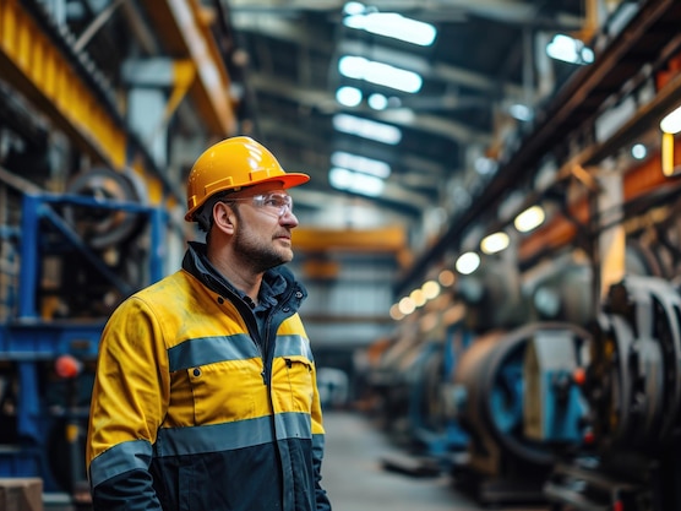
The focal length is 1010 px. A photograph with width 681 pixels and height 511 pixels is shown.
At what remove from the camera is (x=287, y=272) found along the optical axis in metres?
2.90

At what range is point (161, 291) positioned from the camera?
8.22 ft

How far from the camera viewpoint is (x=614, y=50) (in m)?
8.15

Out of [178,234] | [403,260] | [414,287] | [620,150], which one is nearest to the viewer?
[620,150]

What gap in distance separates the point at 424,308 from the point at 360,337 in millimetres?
11437

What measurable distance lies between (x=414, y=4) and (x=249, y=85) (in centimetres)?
418

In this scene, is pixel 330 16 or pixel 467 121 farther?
pixel 467 121

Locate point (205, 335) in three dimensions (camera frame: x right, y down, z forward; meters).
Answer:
(-0.33, 0.20, 2.47)

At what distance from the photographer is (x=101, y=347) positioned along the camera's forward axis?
95.3 inches

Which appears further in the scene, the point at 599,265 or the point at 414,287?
the point at 414,287

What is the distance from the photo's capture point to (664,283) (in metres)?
6.38

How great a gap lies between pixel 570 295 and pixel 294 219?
8677 millimetres

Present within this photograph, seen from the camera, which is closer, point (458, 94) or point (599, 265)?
point (599, 265)

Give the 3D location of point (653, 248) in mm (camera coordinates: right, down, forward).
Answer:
(3581, -84, 11503)

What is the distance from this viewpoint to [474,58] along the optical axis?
18.5 metres

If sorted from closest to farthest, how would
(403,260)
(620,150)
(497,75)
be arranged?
(620,150), (497,75), (403,260)

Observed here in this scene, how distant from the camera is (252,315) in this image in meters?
2.58

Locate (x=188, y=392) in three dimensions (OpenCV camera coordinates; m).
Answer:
(-0.37, 0.33, 2.43)

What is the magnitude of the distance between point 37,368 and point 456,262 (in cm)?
810

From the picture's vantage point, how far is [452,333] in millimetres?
13967

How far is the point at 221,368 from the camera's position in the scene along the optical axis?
246 centimetres

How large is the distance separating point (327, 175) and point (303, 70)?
9.36 m

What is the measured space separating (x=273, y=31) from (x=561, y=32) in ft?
21.7
